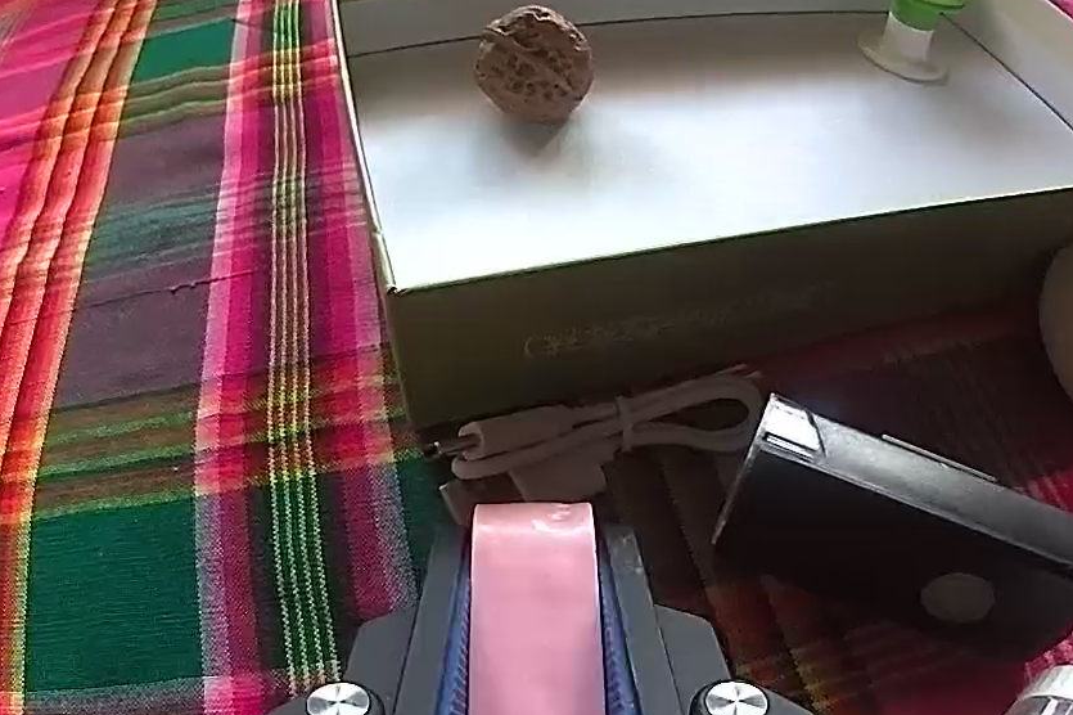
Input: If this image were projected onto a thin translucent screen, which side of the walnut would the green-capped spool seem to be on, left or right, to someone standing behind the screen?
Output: Left.
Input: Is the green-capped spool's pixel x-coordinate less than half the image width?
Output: No.
